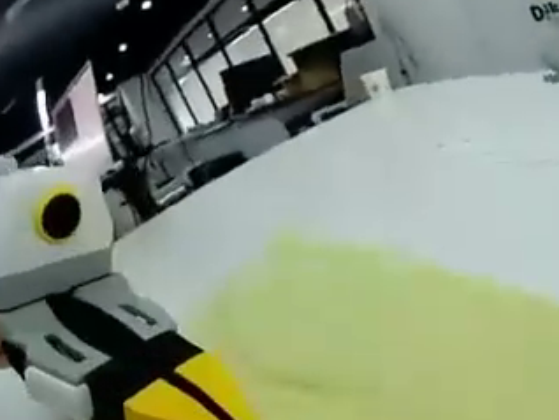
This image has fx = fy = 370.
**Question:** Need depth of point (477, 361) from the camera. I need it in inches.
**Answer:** 5.5 inches

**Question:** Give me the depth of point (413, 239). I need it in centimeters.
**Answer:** 27.7 centimeters

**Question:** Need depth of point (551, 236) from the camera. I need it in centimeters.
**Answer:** 16.1 centimeters

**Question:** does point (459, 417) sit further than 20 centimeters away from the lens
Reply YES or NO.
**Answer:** NO

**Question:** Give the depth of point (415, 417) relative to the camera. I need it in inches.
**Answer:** 5.5 inches

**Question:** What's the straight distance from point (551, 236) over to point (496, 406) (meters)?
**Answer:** 0.100 meters

